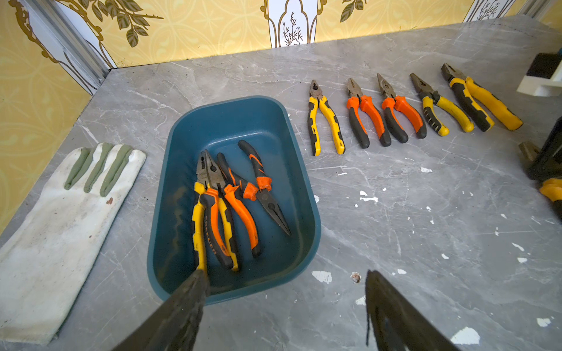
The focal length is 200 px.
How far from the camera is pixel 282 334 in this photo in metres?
0.19

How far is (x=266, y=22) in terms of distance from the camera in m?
0.51

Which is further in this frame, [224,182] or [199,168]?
[199,168]

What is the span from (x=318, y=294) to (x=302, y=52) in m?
0.49

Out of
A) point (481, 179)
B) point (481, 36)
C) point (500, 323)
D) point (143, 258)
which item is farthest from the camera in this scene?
point (481, 36)

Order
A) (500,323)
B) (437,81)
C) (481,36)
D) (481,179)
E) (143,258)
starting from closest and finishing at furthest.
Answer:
(500,323), (143,258), (481,179), (437,81), (481,36)

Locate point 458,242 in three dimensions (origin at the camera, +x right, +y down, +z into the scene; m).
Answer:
(0.204, 0.080, 0.228)

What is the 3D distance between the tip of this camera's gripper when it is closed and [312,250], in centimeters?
8.3

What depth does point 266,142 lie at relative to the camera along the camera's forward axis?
1.076 ft

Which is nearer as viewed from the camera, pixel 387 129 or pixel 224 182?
pixel 224 182

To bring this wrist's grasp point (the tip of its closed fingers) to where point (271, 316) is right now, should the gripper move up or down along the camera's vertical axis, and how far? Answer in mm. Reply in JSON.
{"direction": "down", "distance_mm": 92}

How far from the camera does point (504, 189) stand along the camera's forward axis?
10.12 inches

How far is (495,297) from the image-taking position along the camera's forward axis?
198 millimetres

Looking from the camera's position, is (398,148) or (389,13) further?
(389,13)

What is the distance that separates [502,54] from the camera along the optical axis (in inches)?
16.82

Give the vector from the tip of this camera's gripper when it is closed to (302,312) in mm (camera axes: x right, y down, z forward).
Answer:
(20, 88, 108)

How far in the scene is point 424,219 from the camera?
244 millimetres

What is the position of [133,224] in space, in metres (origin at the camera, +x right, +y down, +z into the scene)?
(-0.206, 0.071, 0.270)

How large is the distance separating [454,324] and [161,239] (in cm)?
29.7

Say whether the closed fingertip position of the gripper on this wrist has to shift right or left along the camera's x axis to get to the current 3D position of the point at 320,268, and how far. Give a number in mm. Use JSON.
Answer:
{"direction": "right", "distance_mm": 43}

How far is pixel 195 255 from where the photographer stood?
0.23 m

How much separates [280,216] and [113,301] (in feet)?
0.68

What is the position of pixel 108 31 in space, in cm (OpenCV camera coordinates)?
(-42.8, -31.7, 47.9)

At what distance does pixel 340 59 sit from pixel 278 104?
273 mm

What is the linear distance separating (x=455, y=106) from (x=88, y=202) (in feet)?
1.94

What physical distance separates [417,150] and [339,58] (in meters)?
0.28

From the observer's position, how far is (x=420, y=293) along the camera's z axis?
8.04 inches
